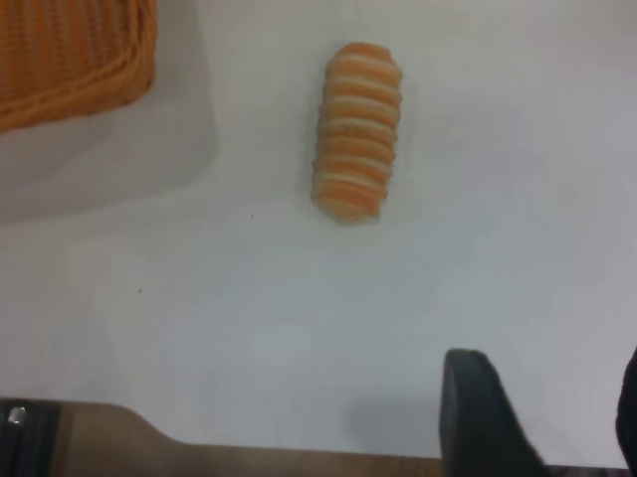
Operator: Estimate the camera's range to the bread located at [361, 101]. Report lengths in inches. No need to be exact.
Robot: Close to 18 inches.
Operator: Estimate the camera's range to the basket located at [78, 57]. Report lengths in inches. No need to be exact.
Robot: Close to 19 inches.
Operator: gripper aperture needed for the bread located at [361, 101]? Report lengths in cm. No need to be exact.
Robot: That'd be about 6 centimeters.
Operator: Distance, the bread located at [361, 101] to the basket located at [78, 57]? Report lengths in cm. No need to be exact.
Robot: Best guess: 22 centimeters.
